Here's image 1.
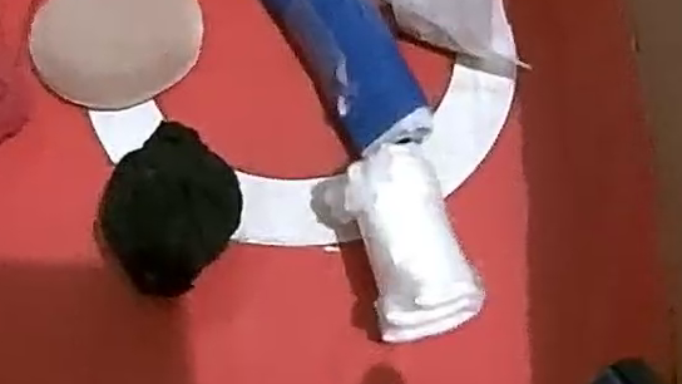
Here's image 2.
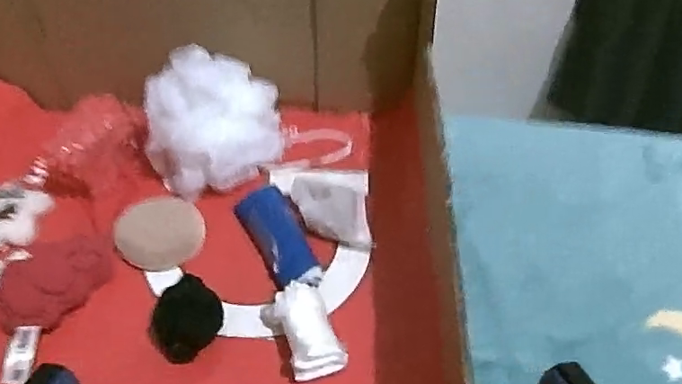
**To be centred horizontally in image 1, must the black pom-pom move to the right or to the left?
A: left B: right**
B

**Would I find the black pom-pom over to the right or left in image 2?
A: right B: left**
B

